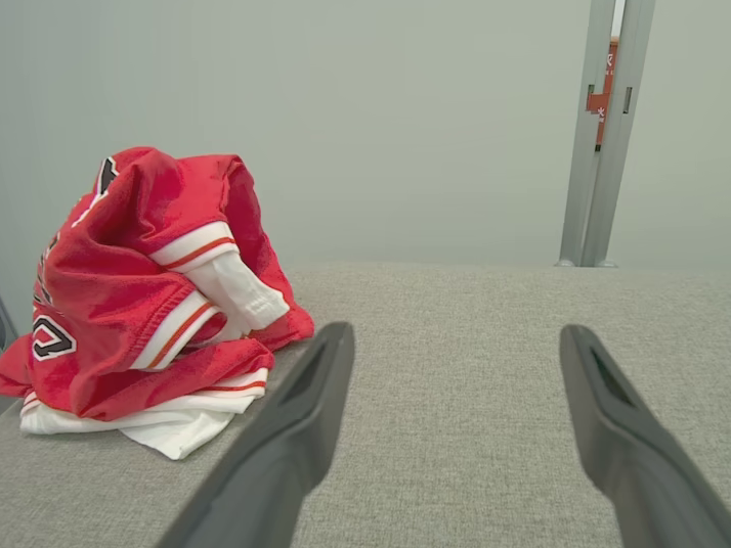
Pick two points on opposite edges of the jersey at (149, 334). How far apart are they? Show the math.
Physical span ≈ 18.6 cm
Edges: (85, 432), (252, 180)
Span in the image = √((252 − 85)² + (432 − 180)²) = 302 px
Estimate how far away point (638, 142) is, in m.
0.716
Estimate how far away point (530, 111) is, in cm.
69.8
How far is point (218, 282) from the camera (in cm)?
28.6
